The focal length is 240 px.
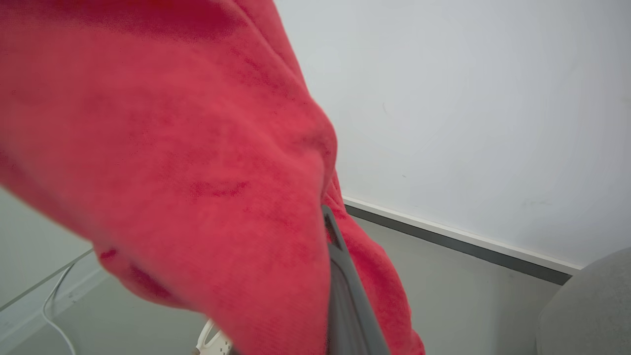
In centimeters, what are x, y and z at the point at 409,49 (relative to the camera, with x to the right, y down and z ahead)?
(20.1, -31.2, 50.2)

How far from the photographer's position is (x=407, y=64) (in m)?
0.520

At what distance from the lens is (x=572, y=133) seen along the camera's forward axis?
427mm

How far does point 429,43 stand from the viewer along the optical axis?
0.477 m

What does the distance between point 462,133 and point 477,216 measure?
230 mm

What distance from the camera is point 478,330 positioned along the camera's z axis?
19.43 inches

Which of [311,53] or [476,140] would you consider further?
[311,53]

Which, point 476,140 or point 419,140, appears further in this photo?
point 419,140

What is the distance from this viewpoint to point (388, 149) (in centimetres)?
65.4

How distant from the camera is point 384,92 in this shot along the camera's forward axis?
57.8 centimetres

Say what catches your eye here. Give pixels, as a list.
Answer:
- red garment (187, 148)

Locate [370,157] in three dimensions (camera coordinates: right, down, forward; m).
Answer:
(0.160, -0.114, 0.697)

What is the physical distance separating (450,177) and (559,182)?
0.688ft

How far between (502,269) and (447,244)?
139mm

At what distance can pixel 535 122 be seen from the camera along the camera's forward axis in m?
0.451

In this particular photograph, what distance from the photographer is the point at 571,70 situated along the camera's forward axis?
0.383m

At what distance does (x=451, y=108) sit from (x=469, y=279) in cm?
41.3
